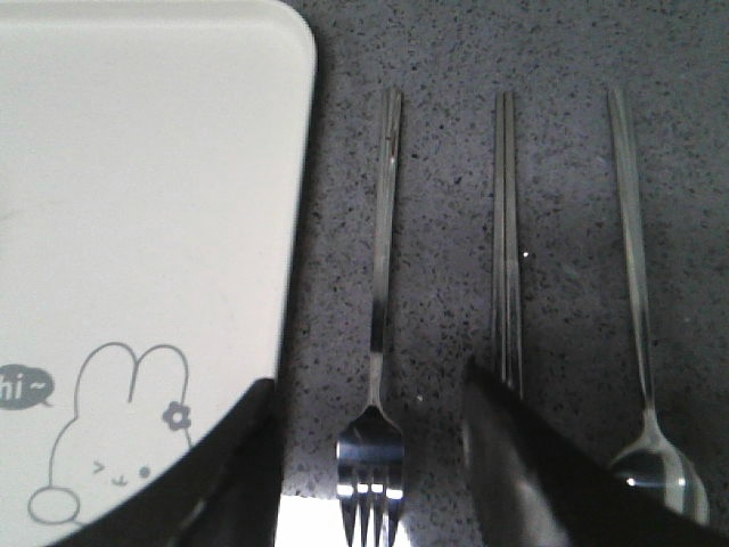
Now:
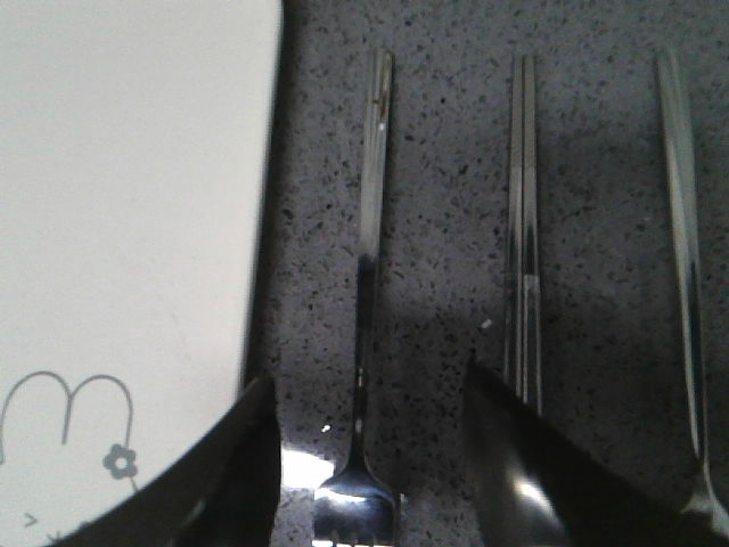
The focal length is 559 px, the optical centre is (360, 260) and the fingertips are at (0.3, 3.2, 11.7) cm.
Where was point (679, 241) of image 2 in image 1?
[629, 234]
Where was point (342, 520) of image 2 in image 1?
[360, 460]
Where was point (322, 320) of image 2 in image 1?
[345, 300]
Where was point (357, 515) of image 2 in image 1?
[373, 454]
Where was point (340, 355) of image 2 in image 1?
[358, 328]
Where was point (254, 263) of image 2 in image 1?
[290, 256]
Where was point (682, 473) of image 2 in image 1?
[637, 420]
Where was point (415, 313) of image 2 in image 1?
[419, 294]
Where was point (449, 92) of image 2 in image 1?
[446, 121]
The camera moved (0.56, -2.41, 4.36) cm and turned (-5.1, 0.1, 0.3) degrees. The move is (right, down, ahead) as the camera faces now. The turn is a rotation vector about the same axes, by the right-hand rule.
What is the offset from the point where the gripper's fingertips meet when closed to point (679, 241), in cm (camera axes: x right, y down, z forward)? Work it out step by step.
Same point in image 1: (629, 234)
Lens distortion: small
Without the rotation = (629, 234) rotated by (5.1, -0.1, -0.3) degrees = (630, 182)
Shift in y = 182 - 241 = -59 px
Pixels from centre = 182 - 260 = -78 px
Depth = (focal length · move down - pixels from centre · move ahead) / shift = (559 · (-2.41) - (-78) · 4.36) / (-59) = (-1347.19 - (-340.08)) / (-59) = -1007.11 / (-59) = 17.1 cm
Right of the camera ≈ 9.6 cm
Down from the camera ≈ -0.6 cm
Offset = (right, down, depth) - fingertips = (9.6, -0.6, 17.1) - (0.3, 3.2, 11.7) = (9.3, -3.8, 5.4) cm
Between the fingers? no
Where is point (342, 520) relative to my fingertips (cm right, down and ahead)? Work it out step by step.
Same point in image 1: (360, 460)
Lens distortion: small
Without the rotation = (360, 460) rotated by (5.1, -0.1, -0.3) degrees = (360, 405)
Shift in y = 405 - 520 = -115 px
Pixels from centre = 405 - 260 = 145 px
Depth = (focal length · move down - pixels from centre · move ahead) / shift = (559 · (-2.41) - 145 · 4.36) / (-115) = (-1347.19 - 632.2) / (-115) = -1979.39 / (-115) = 17.2 cm
Right of the camera = (x - centre x) · depth / focal length = (342 - 360) · 17.2 / 559 = -0.6 cm
Down from the camera = (y - centre y) · depth / focal length = (520 - 260) · 17.2 / 559 = 8.0 cm
Offset = (right, down, depth) - fingertips = (-0.6, 8.0, 17.2) - (0.3, 3.2, 11.7) = (-0.9, 4.8, 5.5) cm
Between the fingers? no
